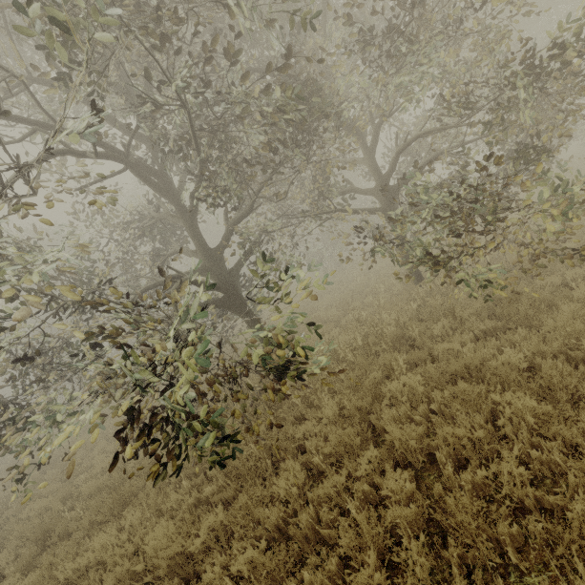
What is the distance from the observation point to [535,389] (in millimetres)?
3999

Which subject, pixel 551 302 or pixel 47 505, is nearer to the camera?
pixel 551 302

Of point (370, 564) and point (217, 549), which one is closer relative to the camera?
point (370, 564)

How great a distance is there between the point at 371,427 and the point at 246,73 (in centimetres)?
637

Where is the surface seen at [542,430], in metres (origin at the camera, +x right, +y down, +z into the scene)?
(2.94, 1.62, 3.58)

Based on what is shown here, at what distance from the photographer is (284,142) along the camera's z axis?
6.51 metres

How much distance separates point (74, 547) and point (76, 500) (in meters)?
3.87

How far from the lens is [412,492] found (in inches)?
151

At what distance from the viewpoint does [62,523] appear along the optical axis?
7207mm

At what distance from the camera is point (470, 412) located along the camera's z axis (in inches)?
172

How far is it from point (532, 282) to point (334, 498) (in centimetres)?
683

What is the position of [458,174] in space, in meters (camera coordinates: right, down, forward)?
(3.88, -2.77, 7.02)

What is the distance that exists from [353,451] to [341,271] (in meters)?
17.3

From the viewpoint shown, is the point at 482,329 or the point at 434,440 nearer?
the point at 434,440

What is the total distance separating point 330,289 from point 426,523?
48.1ft

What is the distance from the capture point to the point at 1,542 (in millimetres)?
8577

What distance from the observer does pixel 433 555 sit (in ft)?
10.8

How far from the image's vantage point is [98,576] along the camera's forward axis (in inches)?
209

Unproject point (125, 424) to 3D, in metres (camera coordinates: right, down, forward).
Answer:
(-2.16, 1.70, 4.01)

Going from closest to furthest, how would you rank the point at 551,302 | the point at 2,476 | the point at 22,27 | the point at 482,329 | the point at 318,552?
1. the point at 22,27
2. the point at 318,552
3. the point at 551,302
4. the point at 482,329
5. the point at 2,476

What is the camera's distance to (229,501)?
5.44 meters

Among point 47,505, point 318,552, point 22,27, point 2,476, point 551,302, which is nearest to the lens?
point 22,27

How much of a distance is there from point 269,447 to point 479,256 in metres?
5.27
